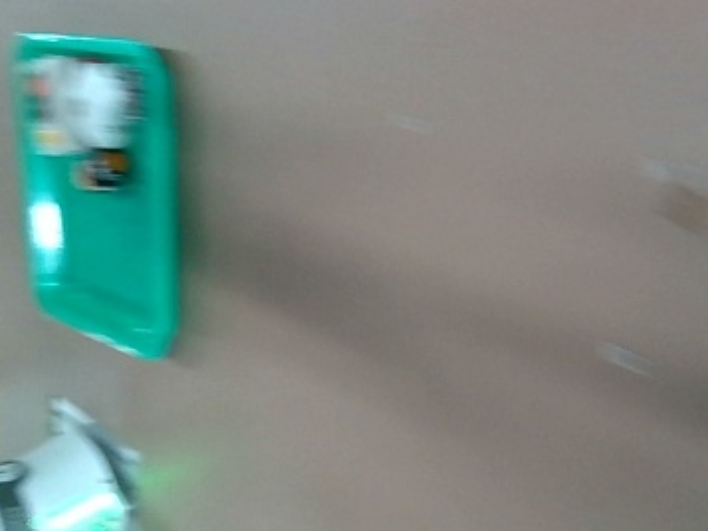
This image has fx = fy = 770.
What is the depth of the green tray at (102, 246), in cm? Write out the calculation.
Physical span ≈ 33.2 cm
Edge pixels: (90, 38), (108, 343)
Span in pixels = √((108 - 90)² + (343 - 38)²) = 306 px
Distance from the camera = focal length × physical span / span in pixels = 770 × 33.2 / 306 = 83.5 cm
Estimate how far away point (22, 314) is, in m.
1.079
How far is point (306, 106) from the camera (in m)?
0.665
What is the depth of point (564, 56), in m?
0.515
